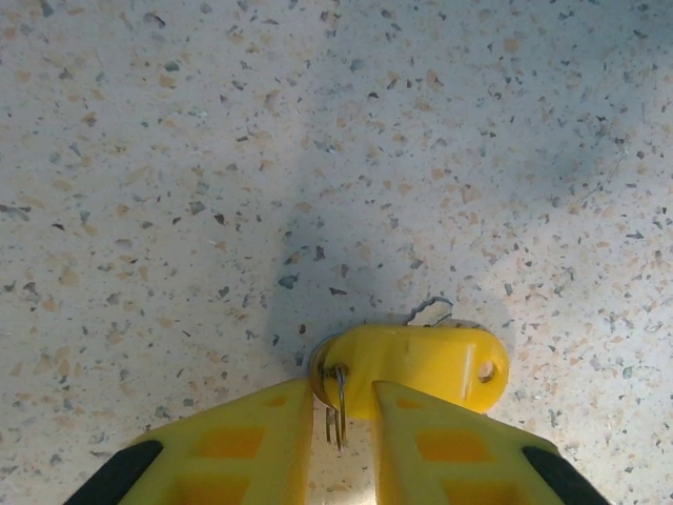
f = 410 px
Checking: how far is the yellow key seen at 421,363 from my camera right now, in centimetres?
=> 9.8
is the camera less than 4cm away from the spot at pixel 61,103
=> no
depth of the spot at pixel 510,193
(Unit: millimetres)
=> 106
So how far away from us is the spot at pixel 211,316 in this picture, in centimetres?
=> 9.3
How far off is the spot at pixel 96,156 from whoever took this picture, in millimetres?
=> 88
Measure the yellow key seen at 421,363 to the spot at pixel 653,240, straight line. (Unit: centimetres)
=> 7.7
